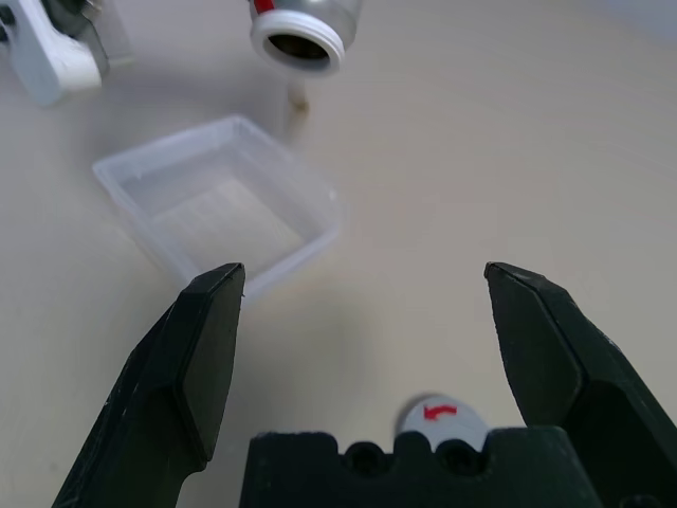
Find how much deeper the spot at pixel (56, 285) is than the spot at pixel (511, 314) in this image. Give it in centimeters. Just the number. 11.5
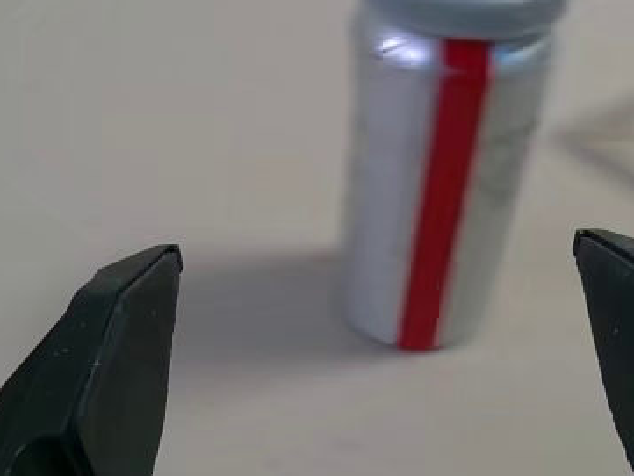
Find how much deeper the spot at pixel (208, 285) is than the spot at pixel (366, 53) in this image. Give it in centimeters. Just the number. 7.8
